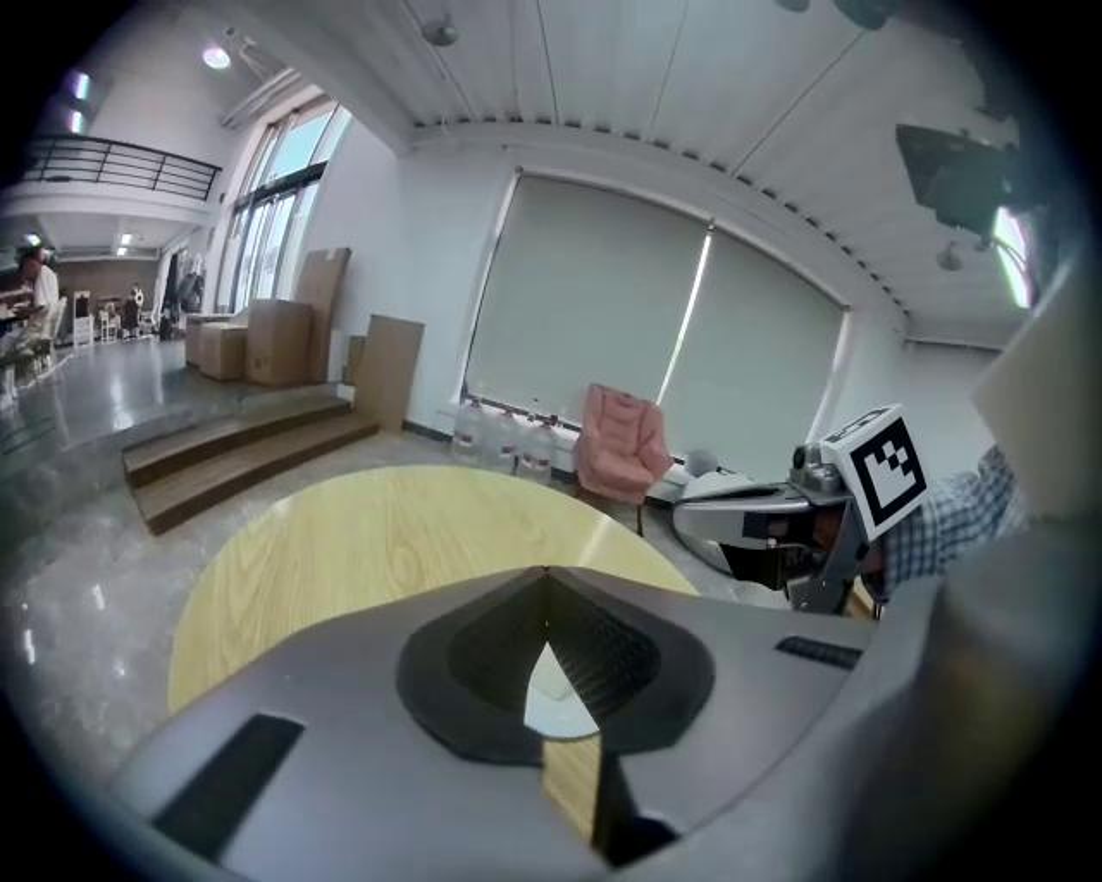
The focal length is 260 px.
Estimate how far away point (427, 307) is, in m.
1.85
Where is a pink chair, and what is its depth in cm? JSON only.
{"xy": [622, 453], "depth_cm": 176.8}
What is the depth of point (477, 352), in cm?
205.6
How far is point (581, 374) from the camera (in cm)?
202.0
